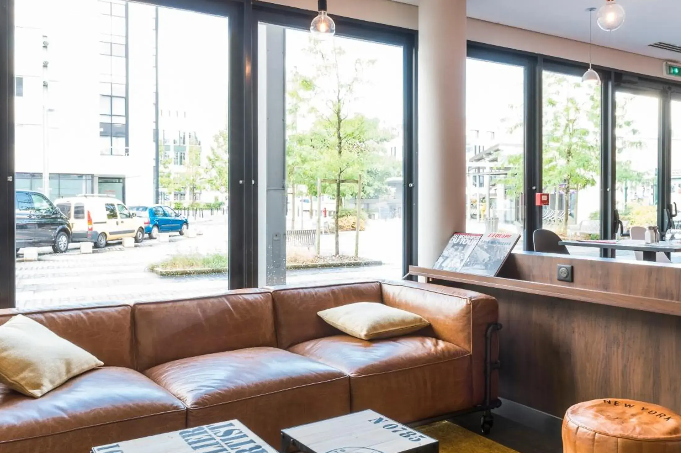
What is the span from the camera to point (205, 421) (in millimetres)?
2610

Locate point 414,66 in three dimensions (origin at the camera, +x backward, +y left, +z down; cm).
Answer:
(-544, -69, -148)

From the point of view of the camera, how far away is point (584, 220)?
21.9ft

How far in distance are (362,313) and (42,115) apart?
97.1 inches

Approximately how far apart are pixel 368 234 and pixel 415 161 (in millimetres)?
824

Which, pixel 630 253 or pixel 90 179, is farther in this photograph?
pixel 630 253

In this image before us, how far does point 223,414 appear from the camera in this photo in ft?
8.71

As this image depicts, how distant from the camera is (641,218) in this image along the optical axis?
7276 mm

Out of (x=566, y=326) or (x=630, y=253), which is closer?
(x=566, y=326)

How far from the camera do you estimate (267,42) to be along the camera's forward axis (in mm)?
4747

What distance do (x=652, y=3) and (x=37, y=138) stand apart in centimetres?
516

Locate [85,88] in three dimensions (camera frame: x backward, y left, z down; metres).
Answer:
(-4.10, 1.77, -0.96)

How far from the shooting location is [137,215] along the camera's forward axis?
4260 mm

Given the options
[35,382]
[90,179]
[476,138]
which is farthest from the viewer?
[476,138]

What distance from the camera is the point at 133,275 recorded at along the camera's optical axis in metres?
4.31

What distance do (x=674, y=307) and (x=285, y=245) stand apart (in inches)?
116

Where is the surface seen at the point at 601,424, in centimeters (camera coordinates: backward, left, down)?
(-228, -99, 75)

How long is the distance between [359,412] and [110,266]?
2.42 metres

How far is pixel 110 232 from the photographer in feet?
13.8

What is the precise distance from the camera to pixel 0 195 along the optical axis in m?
3.72

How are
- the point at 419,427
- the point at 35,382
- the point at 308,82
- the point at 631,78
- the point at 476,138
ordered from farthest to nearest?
the point at 631,78
the point at 476,138
the point at 308,82
the point at 419,427
the point at 35,382

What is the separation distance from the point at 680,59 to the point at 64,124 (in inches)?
281
